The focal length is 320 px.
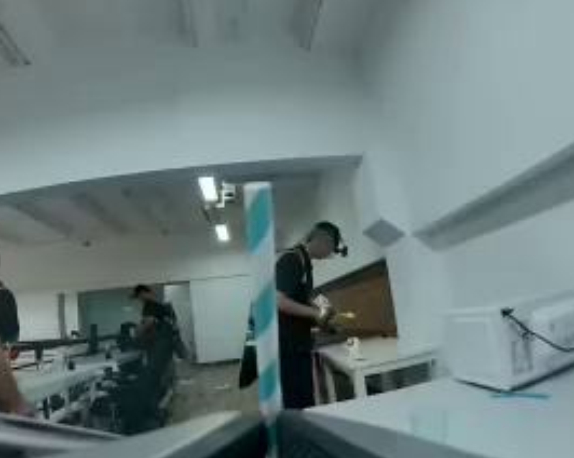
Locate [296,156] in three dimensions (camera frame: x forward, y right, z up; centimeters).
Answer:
(226.5, 7.0, 50.9)

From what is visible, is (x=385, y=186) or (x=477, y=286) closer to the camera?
(x=477, y=286)

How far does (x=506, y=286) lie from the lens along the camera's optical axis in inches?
57.44

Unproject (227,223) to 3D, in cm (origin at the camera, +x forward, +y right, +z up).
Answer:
(568.4, -104.8, 10.1)

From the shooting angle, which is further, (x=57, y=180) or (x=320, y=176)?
(x=320, y=176)

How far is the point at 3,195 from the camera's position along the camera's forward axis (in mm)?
1921

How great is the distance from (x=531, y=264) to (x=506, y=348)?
735 mm

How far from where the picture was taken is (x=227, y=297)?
536.0 centimetres

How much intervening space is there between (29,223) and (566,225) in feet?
21.814

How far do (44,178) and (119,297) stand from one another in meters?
3.706

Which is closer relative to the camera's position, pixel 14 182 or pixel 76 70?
pixel 14 182

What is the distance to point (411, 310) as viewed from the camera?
2151mm

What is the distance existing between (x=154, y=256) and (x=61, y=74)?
12.017ft

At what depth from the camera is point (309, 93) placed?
2.419 meters

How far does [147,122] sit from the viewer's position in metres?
2.193

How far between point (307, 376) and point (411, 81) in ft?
6.340

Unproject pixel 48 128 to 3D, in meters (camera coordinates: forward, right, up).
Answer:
(2.090, -1.805, 0.799)

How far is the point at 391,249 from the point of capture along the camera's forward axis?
7.816 feet

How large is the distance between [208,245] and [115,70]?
3646 millimetres

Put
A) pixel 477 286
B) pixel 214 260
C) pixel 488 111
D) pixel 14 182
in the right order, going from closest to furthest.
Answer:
pixel 488 111 < pixel 477 286 < pixel 14 182 < pixel 214 260

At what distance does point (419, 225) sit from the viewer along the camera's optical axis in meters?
2.009

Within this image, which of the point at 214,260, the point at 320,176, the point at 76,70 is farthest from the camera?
the point at 214,260

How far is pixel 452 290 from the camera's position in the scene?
191.9cm
